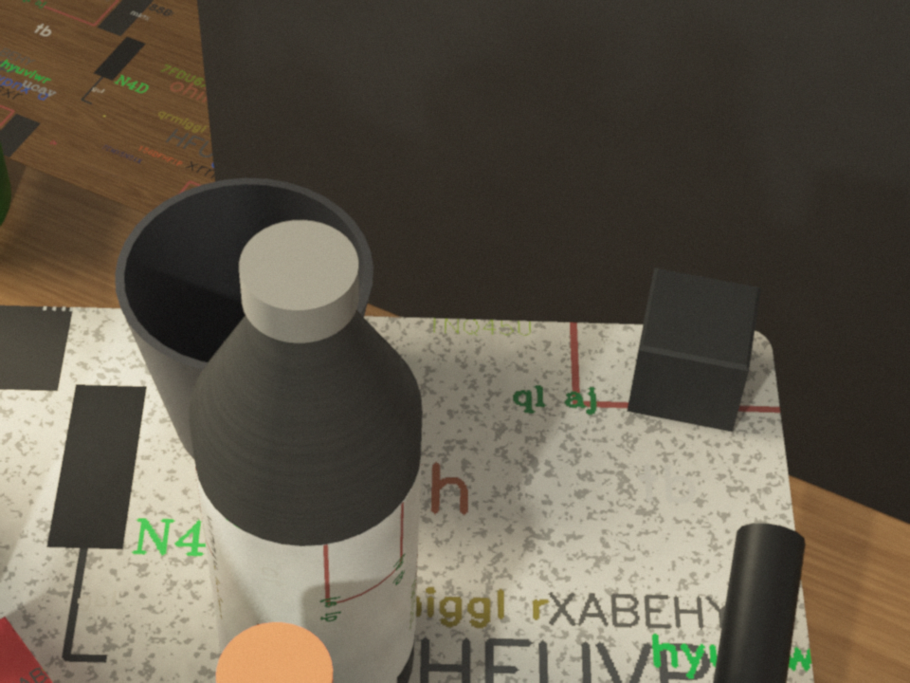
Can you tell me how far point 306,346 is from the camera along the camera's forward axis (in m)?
0.46

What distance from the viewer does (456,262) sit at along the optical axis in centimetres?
121.9

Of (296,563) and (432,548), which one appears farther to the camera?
(432,548)

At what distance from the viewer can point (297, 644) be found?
46.9 cm

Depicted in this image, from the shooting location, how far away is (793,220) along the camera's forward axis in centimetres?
104.7

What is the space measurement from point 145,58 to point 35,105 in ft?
0.45

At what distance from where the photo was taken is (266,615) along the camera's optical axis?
53.1 cm

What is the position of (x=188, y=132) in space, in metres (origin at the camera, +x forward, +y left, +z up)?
(1.930, 0.286, 0.224)

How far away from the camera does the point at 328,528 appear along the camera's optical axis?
492 mm

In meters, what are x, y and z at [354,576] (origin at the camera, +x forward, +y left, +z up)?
(0.516, 0.029, -0.067)

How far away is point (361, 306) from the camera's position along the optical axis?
1.974 feet

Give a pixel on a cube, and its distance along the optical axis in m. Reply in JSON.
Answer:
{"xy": [694, 350], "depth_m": 0.648}

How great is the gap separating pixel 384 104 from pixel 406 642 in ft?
2.01

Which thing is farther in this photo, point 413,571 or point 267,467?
point 413,571

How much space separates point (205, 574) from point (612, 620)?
0.14 m

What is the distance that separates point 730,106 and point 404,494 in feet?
1.83

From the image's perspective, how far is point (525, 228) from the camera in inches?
45.72

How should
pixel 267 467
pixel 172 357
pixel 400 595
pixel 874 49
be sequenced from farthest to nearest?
pixel 874 49
pixel 172 357
pixel 400 595
pixel 267 467
